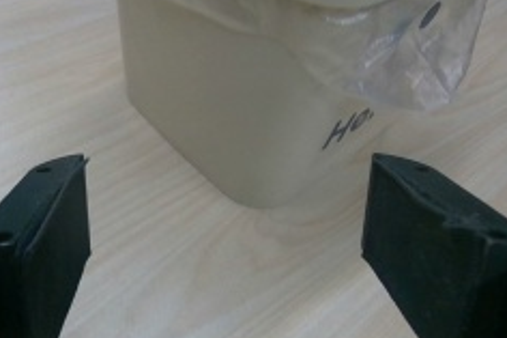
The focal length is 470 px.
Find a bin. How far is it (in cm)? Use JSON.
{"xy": [293, 37], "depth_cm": 17.0}
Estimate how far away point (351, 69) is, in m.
0.180
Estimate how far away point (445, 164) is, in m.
0.299
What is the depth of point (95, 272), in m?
0.230
